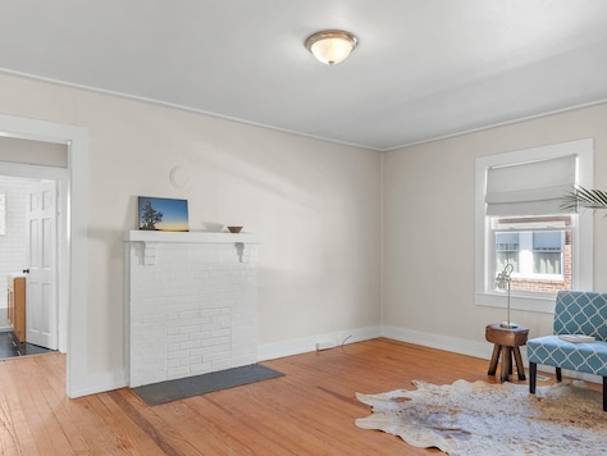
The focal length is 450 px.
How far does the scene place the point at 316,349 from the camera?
17.9 ft

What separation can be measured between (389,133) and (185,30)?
3.02 meters

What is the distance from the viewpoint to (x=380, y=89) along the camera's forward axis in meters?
3.90

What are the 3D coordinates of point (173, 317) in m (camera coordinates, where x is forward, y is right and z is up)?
(4.36, -1.23, -0.86)

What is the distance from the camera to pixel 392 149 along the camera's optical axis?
615cm

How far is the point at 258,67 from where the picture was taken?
350 centimetres

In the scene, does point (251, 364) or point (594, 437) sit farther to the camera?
point (251, 364)

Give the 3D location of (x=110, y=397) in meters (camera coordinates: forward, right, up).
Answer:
(3.84, -1.61, -1.43)

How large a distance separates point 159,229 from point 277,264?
1427mm

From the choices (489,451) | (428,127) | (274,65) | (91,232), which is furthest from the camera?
(428,127)

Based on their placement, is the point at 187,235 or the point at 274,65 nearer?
the point at 274,65

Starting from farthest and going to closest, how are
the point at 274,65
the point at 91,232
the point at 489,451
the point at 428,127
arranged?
1. the point at 428,127
2. the point at 91,232
3. the point at 274,65
4. the point at 489,451

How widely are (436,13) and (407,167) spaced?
133 inches

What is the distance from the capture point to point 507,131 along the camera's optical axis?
4.80 metres

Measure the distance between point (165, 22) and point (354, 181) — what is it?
354 centimetres

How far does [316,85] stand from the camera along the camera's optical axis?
385 cm

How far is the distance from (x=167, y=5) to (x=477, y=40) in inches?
75.5

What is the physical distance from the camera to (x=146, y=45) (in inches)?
126

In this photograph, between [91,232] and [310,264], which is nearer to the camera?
[91,232]

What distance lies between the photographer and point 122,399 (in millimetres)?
3805

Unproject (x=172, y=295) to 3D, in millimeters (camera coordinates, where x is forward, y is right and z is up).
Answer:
(4365, -1238, -649)

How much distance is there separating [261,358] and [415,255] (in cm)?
234

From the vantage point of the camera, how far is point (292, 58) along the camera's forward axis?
3.32 m
